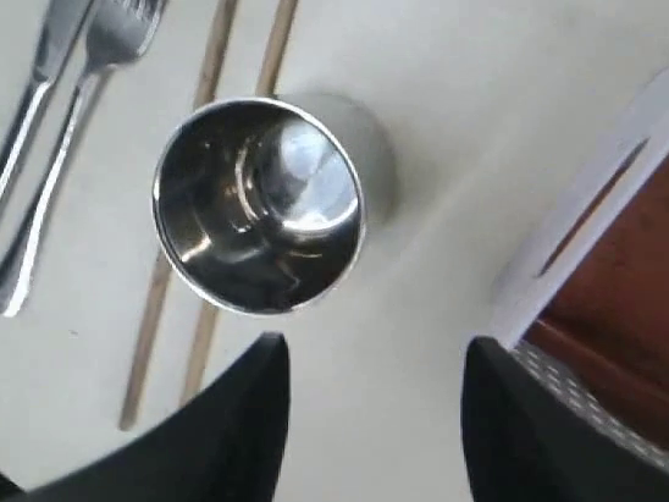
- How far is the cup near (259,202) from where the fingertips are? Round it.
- 6 inches
